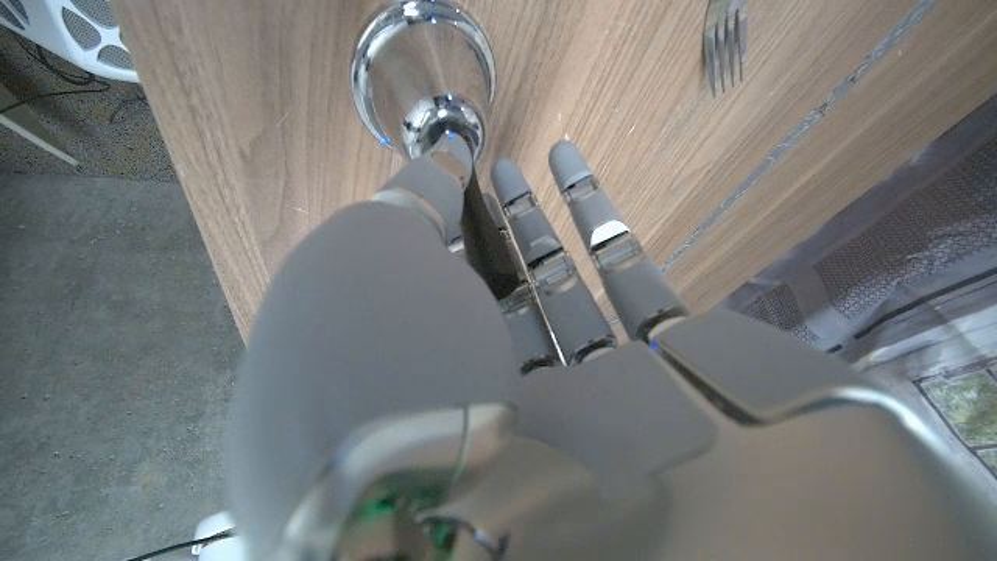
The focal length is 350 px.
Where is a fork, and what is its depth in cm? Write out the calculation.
Position in the image: (725, 30)
Edge pixels: (704, 48), (745, 48)
Size in pixels = 745 - 704 = 41 px
Real size ≈ 2.7 cm
Distance from the camera = focal length × real size / size in pixels = 350 × 2.7 / 41 = 23.0 cm
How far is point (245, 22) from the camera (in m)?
0.144
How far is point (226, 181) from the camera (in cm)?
19.3
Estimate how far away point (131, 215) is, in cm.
100.9
